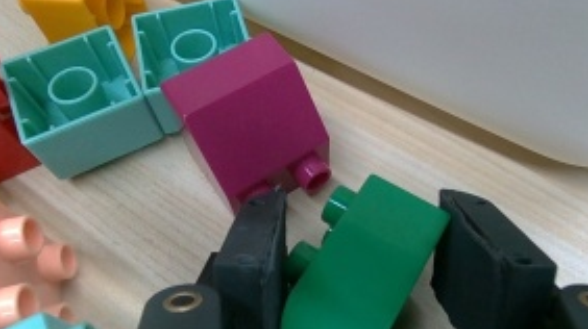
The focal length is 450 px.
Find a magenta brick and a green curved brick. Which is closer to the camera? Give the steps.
Magenta brick: at (247, 123), depth ≈ 11.1 cm
Green curved brick: at (355, 298), depth ≈ 7.6 cm
Compare the depths: 7.6 < 11.1
Closer to the camera: green curved brick
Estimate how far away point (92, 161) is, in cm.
12.7
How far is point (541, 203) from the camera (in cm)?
13.0
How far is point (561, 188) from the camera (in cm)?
13.2
